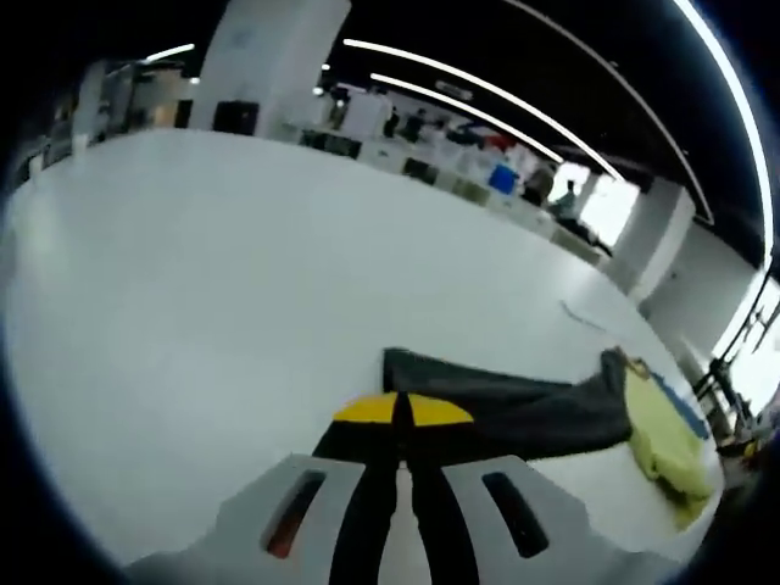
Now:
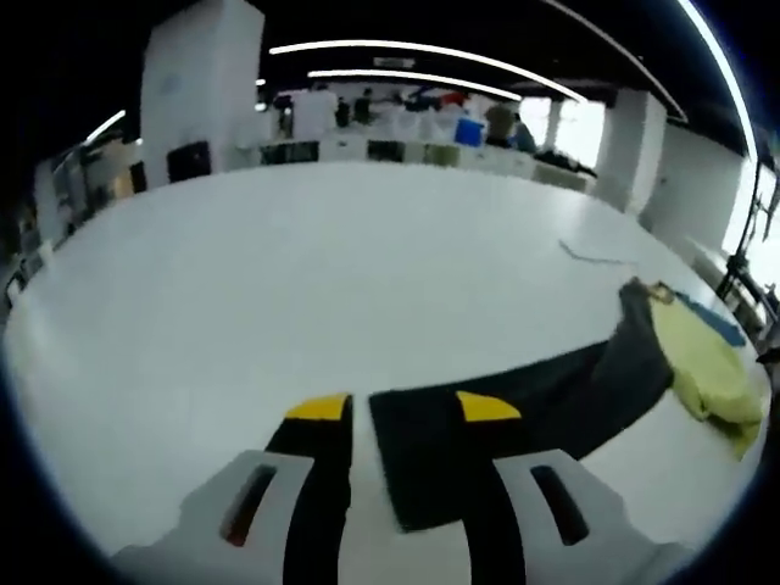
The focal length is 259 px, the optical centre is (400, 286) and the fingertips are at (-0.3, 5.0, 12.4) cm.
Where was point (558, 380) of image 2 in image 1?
[517, 394]
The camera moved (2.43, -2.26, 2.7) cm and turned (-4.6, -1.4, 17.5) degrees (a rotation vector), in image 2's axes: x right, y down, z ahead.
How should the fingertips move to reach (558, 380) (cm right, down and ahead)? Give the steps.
Same point in image 1: (517, 394)
Lens distortion: too large to triangulate
Estimated depth ~ 16.0 cm
Right of the camera ~ 12.0 cm
Down from the camera ~ 7.2 cm
From the fingertips = (right, down, depth) - fingertips = (12.0, 7.2, 16.0) - (-0.3, 5.0, 12.4) = (12.3, 2.2, 3.6) cm
Between the fingers? no
